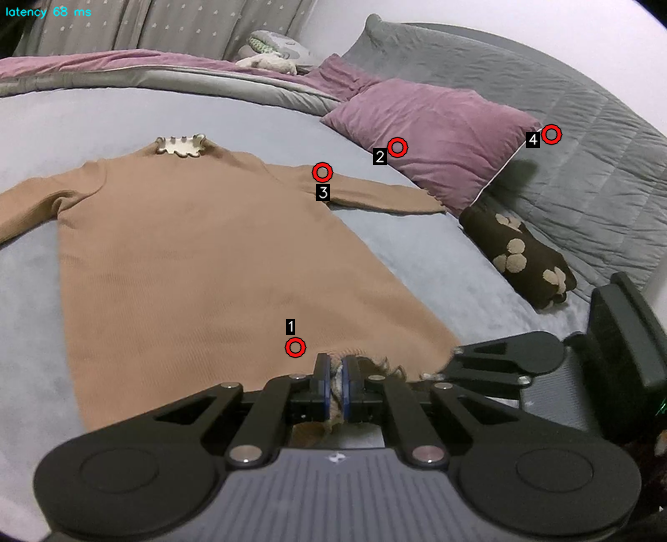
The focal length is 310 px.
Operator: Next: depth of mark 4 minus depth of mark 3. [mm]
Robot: ~157 millimeters
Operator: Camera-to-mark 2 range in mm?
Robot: ~797 millimeters
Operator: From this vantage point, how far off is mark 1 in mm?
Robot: ~242 millimeters
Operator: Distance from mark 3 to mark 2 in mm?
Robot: ~366 millimeters
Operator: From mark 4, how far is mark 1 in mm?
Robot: ~991 millimeters
